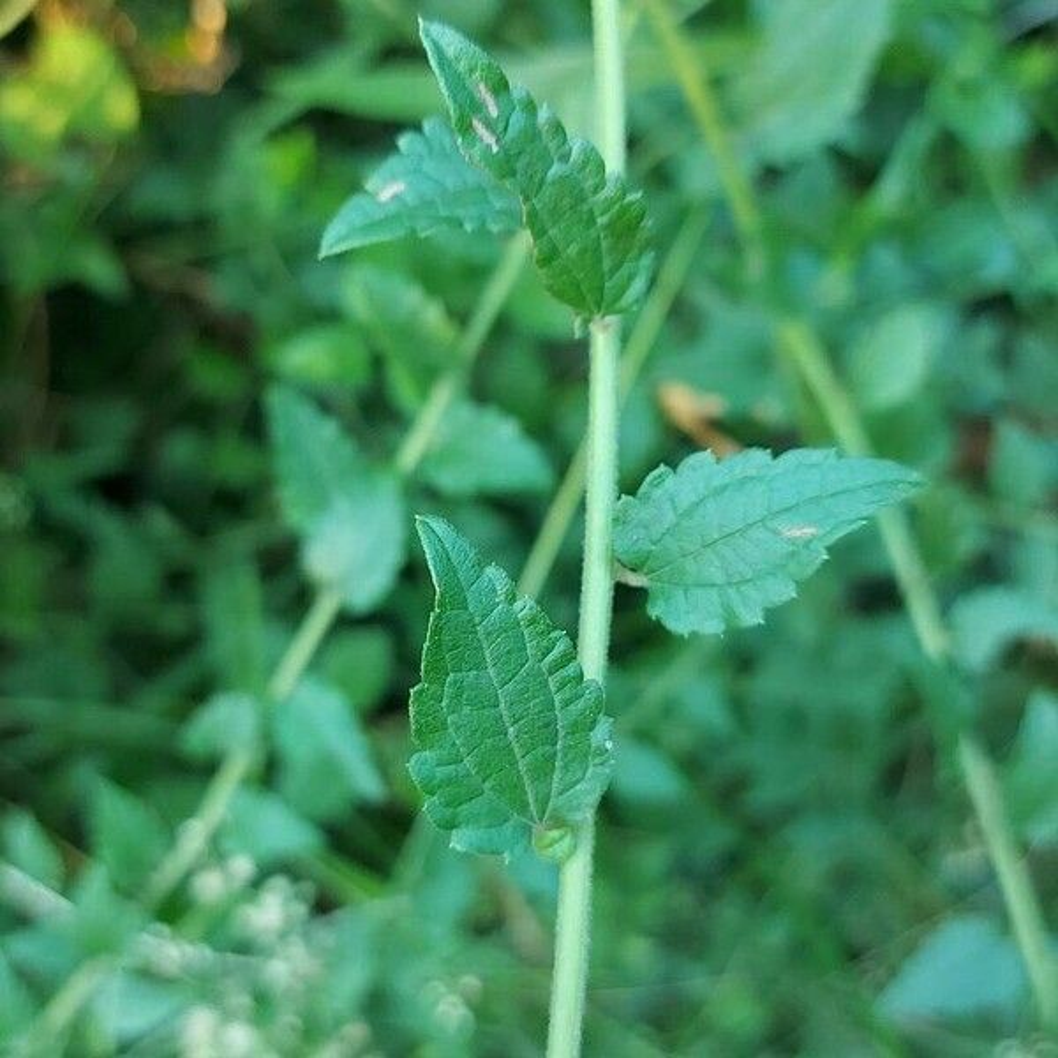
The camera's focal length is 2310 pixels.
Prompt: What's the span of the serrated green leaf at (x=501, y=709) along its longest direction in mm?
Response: ~30 millimeters

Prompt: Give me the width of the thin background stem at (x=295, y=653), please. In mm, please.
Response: ~4 millimeters

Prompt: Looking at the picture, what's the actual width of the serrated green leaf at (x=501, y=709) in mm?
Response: ~18 millimeters

